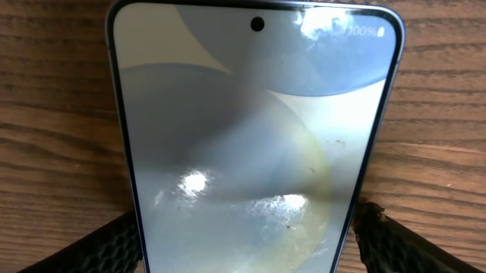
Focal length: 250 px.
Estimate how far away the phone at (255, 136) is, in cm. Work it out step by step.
Real span ≈ 7.7 cm
Edge pixels: (123, 136), (375, 136)
Span in pixels = 375 - 123 = 252 px
Distance from the camera = focal length · real span / span in pixels = 250 · 7.7 / 252 = 7.6 cm
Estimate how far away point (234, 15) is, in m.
0.061
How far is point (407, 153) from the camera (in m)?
0.087
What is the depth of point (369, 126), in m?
0.074
